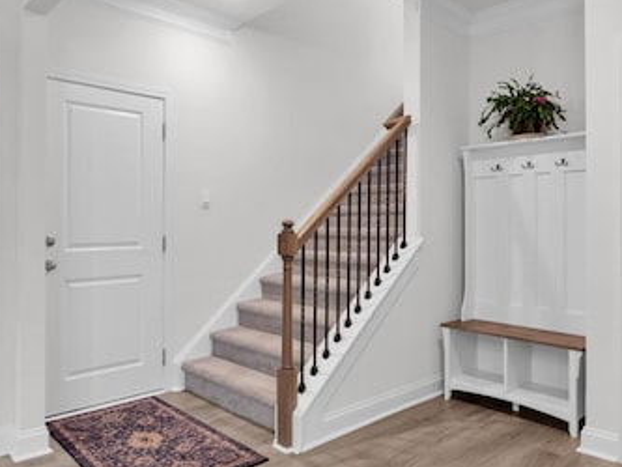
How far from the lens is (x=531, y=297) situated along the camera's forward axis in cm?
382

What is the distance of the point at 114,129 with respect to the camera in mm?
3210

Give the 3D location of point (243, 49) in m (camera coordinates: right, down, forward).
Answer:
(-0.53, -1.41, 4.00)

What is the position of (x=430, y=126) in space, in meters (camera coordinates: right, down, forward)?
(0.77, -0.74, 3.79)

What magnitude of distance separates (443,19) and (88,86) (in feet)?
8.14

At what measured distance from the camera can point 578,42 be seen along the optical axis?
12.5 feet

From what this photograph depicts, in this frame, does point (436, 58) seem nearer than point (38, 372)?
No

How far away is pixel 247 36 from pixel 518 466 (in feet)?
10.6

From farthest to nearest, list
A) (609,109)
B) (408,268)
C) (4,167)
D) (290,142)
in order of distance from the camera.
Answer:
1. (290,142)
2. (408,268)
3. (609,109)
4. (4,167)

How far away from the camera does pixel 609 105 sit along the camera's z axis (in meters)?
3.00

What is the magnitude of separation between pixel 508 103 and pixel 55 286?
3167 millimetres

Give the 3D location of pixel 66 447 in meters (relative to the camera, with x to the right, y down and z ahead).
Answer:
(-1.28, 1.11, 2.62)

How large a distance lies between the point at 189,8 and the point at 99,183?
1.40 meters

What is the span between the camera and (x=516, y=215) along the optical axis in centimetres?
386

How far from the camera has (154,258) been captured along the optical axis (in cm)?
346

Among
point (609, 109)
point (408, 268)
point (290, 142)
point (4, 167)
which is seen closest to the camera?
point (4, 167)

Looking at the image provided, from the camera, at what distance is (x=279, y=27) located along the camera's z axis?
4220mm

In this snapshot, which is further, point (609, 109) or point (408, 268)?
point (408, 268)

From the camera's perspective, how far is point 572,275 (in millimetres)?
3662

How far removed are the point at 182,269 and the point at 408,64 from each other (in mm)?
2093

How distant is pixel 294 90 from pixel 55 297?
8.30ft

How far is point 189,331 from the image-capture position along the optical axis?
3693mm

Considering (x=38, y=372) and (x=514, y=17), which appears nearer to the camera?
(x=38, y=372)
